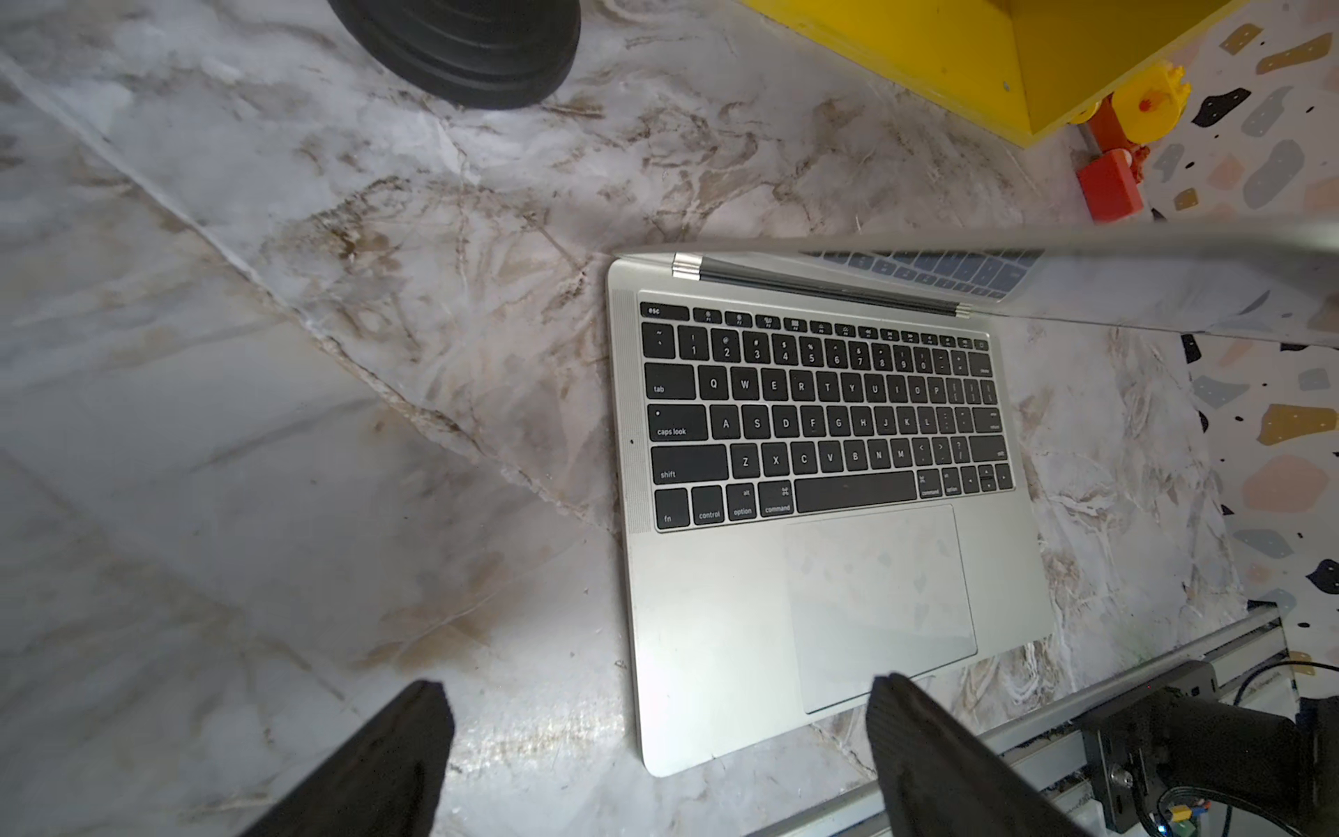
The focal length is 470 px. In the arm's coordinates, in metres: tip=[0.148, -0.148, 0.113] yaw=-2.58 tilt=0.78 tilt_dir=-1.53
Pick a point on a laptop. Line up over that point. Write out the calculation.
Laptop: at (830, 527)
Going straight down, the gripper lands at: (546, 619)
Gap right in the picture ~ 0.147 m
Gap up in the picture ~ 0.031 m
Picture right, in the arm's axes = (cos(yaw), sin(yaw)) = (cos(-2.58), sin(-2.58)) = (-0.846, -0.533)
Picture up, in the arm's axes = (-sin(yaw), cos(yaw)) = (0.533, -0.846)
Move = gap right * picture right + gap up * picture up = 0.147 * (-0.846, -0.533) + 0.031 * (0.533, -0.846) = (-0.108, -0.105) m
Goal = tip + move = (0.148, -0.148) + (-0.108, -0.105) = (0.040, -0.253) m
Distance to move = sqrt((-0.108)**2 + (-0.105)**2) = 0.151 m
Lined up already (within 0.02 m)? 0.151 >= 0.02, so no
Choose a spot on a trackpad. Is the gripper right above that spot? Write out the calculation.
Trackpad: at (881, 614)
Going straight down, the gripper lands at: (546, 619)
Gap right in the picture ~ 0.180 m
Gap up in the picture ~ -0.012 m
Picture right, in the arm's axes = (cos(yaw), sin(yaw)) = (cos(-2.58), sin(-2.58)) = (-0.846, -0.533)
Picture up, in the arm's axes = (-sin(yaw), cos(yaw)) = (0.533, -0.846)
Move = gap right * picture right + gap up * picture up = 0.180 * (-0.846, -0.533) + (-0.012) * (0.533, -0.846) = (-0.159, -0.086) m
Goal = tip + move = (0.148, -0.148) + (-0.159, -0.086) = (-0.011, -0.234) m
Distance to move = sqrt((-0.159)**2 + (-0.086)**2) = 0.181 m
Lined up (within 0.02 m)? 0.181 >= 0.02, so no
